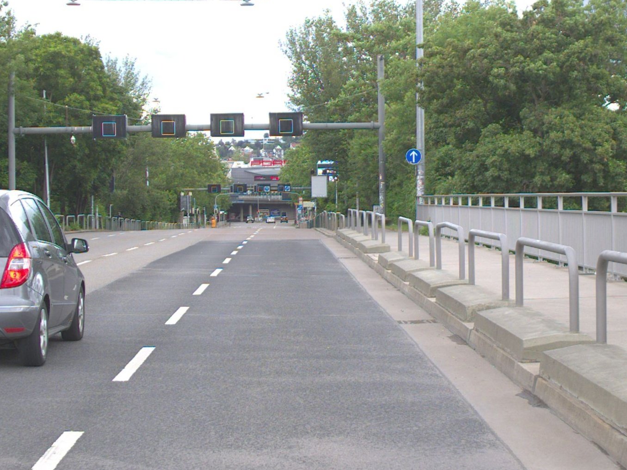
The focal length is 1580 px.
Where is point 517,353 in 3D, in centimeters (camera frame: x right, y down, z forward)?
(177, 102, 1374)

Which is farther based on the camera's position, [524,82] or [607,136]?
[524,82]

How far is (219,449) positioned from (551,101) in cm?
4445

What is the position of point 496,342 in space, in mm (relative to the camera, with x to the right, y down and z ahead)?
(1732, 1006, 14995)

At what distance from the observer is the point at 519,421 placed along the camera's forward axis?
1083 centimetres

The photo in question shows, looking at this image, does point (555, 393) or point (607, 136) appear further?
point (607, 136)

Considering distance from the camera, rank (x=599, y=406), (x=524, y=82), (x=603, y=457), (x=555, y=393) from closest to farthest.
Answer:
(x=603, y=457) < (x=599, y=406) < (x=555, y=393) < (x=524, y=82)

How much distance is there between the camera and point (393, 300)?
78.1 ft

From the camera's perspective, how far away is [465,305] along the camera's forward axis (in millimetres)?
18345

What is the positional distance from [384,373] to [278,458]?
192 inches

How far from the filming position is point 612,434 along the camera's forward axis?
31.0 feet

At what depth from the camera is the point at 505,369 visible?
45.7 feet

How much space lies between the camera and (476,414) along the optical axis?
36.5ft

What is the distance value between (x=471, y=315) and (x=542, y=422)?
6899 millimetres

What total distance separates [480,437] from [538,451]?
0.63 meters

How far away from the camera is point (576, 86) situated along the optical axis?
2063 inches

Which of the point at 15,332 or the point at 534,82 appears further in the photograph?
the point at 534,82

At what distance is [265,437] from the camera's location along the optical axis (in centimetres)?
998

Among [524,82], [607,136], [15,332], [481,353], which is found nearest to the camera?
[15,332]

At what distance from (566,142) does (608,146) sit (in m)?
1.30

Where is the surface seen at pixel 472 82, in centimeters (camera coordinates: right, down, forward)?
(578, -549, 5754)

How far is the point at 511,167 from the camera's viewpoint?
49901 mm

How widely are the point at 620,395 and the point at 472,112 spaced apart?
46586 mm
